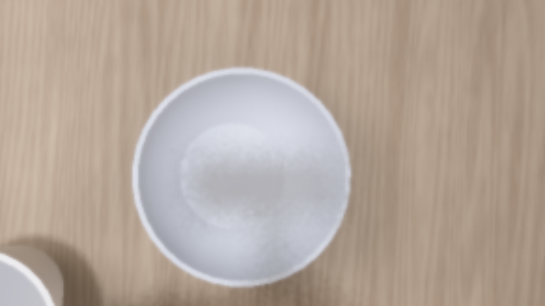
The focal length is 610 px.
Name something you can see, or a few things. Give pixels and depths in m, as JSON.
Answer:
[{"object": "bowl", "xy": [241, 178], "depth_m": 0.382}]

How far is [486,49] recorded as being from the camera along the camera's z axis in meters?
0.421

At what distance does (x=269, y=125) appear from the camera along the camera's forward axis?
0.382 meters

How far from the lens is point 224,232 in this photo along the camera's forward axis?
1.237 ft

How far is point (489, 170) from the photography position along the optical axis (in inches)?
16.53

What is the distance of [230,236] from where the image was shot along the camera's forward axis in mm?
376

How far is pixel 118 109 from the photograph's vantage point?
14.60 inches

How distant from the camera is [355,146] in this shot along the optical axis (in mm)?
402

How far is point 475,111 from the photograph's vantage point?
419 millimetres
